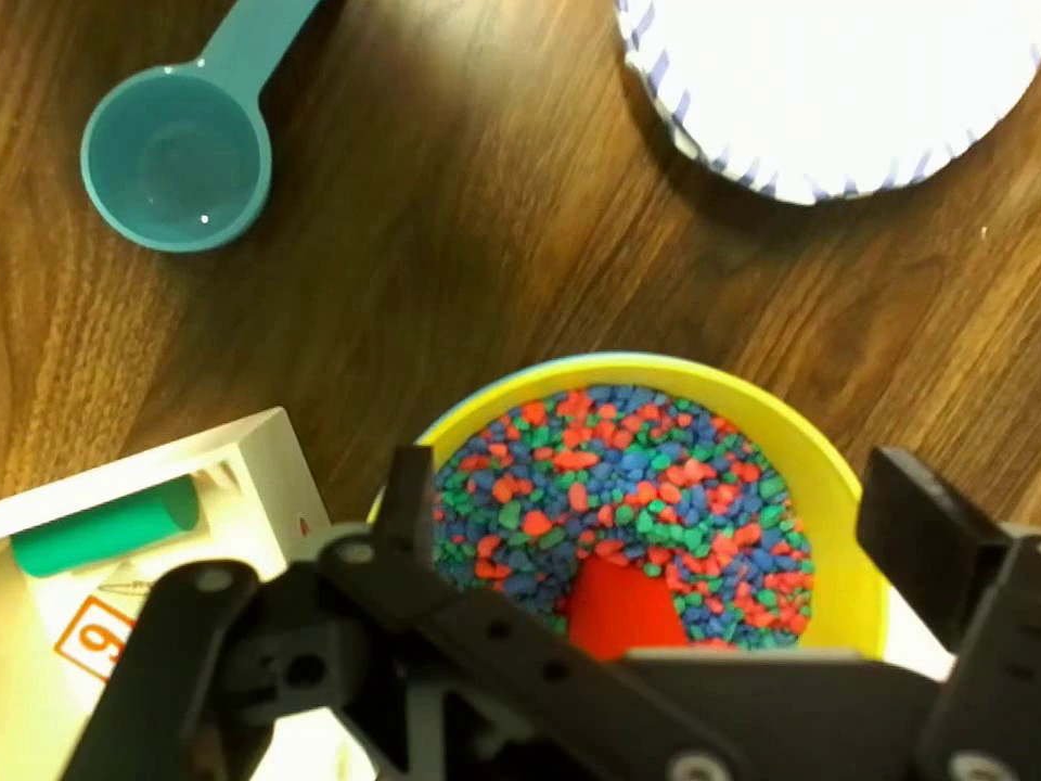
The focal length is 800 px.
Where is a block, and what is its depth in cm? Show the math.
Location: (625, 611)
Endpoints: (567, 610), (673, 610)
Apparent span = 673 − 567 = 106 px
Actual span ≈ 3.6 cm
Distance = focal length × actual span ÷ apparent span = 800 × 3.6 ÷ 106 = 27.2 cm
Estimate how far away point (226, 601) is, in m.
0.103
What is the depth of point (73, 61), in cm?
29.8
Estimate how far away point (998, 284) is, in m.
0.315
